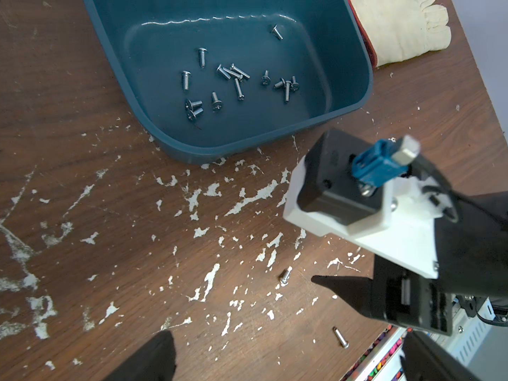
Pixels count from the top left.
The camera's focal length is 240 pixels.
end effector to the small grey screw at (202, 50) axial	22.8 cm
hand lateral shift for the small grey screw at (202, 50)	Left: 8.7 cm
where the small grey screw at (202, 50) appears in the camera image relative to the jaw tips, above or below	Above
